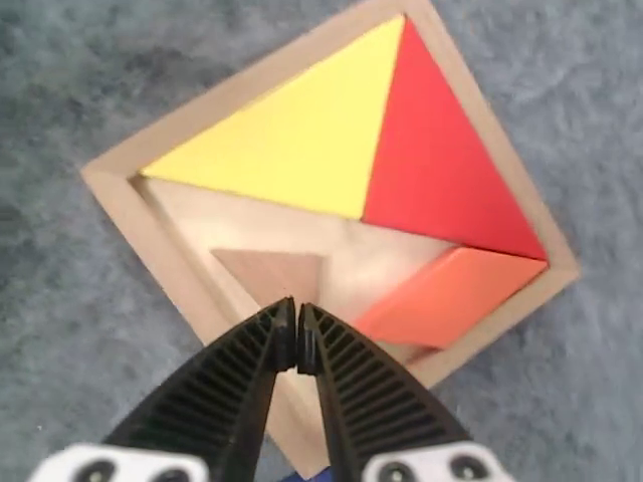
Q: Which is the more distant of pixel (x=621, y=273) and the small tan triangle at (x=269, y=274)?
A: pixel (x=621, y=273)
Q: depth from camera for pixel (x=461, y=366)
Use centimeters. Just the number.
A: 16.6
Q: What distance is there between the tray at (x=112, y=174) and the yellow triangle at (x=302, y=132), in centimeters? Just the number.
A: 5.9
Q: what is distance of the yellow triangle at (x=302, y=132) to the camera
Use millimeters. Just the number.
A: 144
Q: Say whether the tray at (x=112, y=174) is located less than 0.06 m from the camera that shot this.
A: no
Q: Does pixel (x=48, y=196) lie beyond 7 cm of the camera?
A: yes
